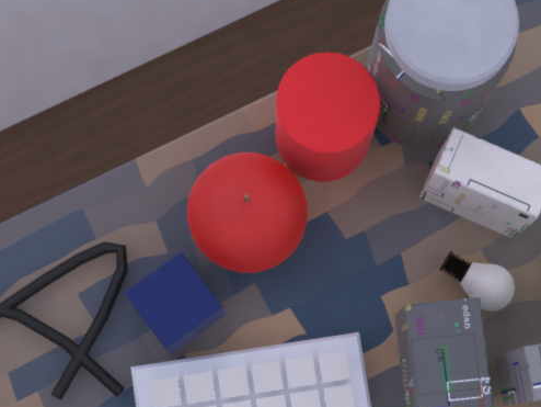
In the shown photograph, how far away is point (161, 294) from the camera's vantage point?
24.24 inches

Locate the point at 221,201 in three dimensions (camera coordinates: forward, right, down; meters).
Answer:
(0.604, -0.026, -0.001)

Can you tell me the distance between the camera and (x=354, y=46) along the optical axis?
5.113 ft

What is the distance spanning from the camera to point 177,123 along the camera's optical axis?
5.035 ft

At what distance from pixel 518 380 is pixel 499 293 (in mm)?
56

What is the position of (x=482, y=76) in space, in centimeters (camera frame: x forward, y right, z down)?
(55.6, 10.5, -6.3)

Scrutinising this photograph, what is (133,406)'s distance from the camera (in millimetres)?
641

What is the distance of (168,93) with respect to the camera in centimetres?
154.3

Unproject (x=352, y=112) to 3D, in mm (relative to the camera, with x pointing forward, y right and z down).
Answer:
(606, 44, -49)

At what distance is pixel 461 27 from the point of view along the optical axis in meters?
0.560

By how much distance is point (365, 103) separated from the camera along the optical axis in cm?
60.8

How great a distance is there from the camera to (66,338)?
2.110 ft

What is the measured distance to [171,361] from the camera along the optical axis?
24.96 inches
